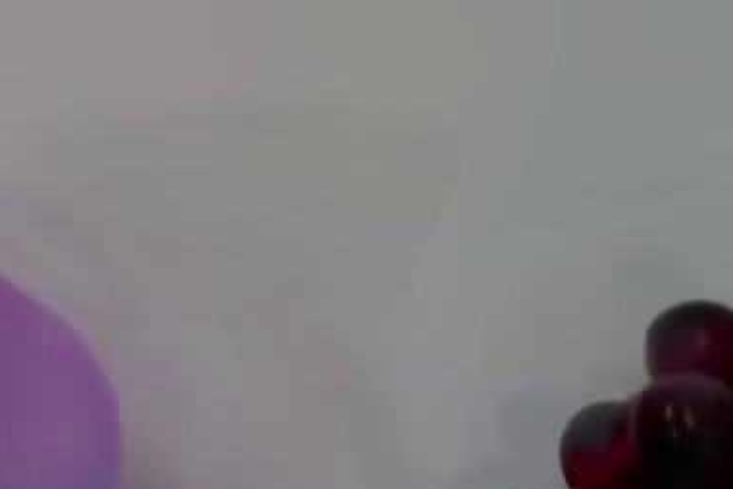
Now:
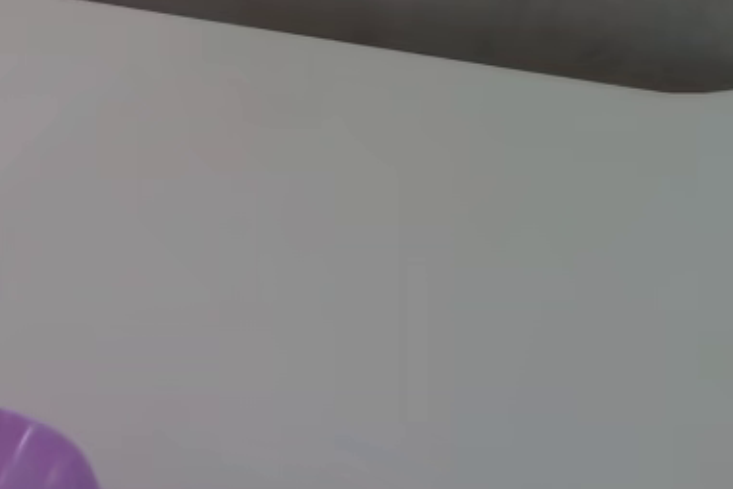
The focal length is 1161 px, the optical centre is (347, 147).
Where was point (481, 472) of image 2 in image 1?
[405, 135]
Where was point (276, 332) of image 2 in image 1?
[180, 1]
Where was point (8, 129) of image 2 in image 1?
out of view
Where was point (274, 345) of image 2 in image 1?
[179, 17]
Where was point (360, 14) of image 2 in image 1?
out of view
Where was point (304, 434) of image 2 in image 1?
[214, 112]
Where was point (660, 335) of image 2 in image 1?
out of view
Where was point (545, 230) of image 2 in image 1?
out of view
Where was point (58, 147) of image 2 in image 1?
out of view
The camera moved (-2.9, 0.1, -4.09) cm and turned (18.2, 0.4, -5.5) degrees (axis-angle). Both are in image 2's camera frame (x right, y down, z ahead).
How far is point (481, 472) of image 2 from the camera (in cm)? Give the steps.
In image 1: (405, 135)
Lens distortion: small
Without the rotation = (405, 135) rotated by (-18.2, -0.4, 5.5) degrees = (382, 520)
Shift in x = 382 - 481 = -99 px
Pixels from centre = 382 - 347 = 35 px
Depth = (focal length * move right - pixels from centre * move ahead) / shift = (1161 * (-2.9) - 35 * (-4.09)) / (-99) = (-3366.9 - (-143.15)) / (-99) = -3223.75 / (-99) = 32.6 cm
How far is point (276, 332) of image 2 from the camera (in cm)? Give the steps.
In image 1: (180, 1)
Lens distortion: small
Without the rotation = (180, 1) rotated by (-18.2, -0.4, 5.5) degrees = (167, 357)
Shift in x = 167 - 276 = -109 px
Pixels from centre = 167 - 347 = -180 px
Depth = (focal length * move right - pixels from centre * move ahead) / shift = (1161 * (-2.9) - (-180) * (-4.09)) / (-109) = (-3366.9 - 736.2) / (-109) = -4103.1 / (-109) = 37.6 cm
